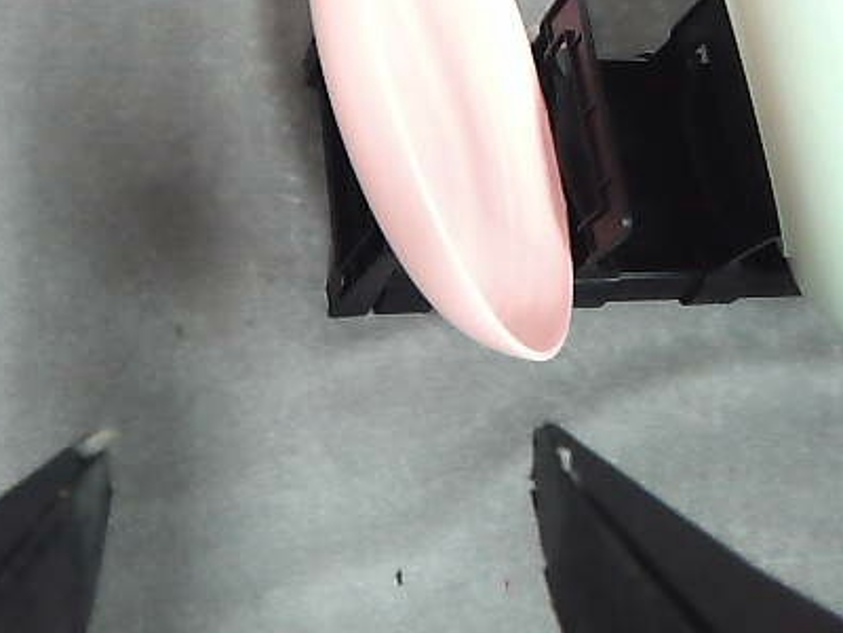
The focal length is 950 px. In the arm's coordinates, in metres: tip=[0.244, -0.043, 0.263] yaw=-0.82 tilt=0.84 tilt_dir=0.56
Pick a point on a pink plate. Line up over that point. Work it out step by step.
Pink plate: pixel (418, 26)
Going straight down, the gripper lands at: (189, 619)
Gap right in the picture ≈ 0.065 m
Gap up in the picture ≈ 0.196 m
Picture right, in the arm's axes = (cos(yaw), sin(yaw)) = (cos(-0.82), sin(-0.82)) = (0.682, -0.731)
Picture up, in the arm's axes = (-sin(yaw), cos(yaw)) = (0.731, 0.682)
Move = gap right * picture right + gap up * picture up = 0.065 * (0.682, -0.731) + 0.196 * (0.731, 0.682) = (0.188, 0.086) m
Goal = tip + move = (0.244, -0.043) + (0.188, 0.086) = (0.432, 0.043) m
Length of the move = sqrt(0.188^2 + 0.086^2) = 0.207 m
Already lined up (within 0.02 m)? 0.207 >= 0.02, so no
